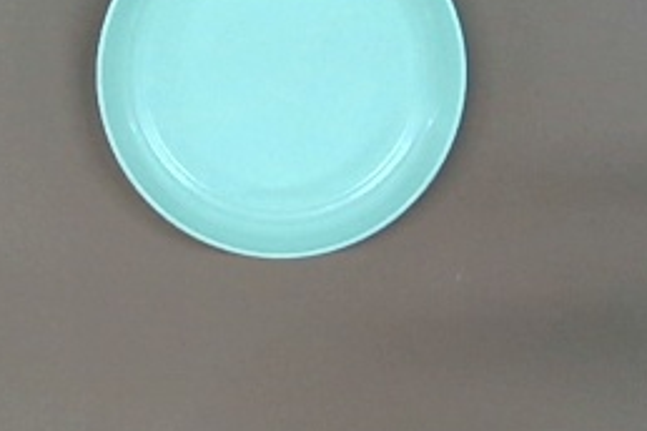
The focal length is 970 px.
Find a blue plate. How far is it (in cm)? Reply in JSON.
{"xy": [279, 43], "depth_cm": 53.5}
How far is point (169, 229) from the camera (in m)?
0.572
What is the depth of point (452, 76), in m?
0.525
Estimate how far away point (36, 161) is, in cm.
55.9
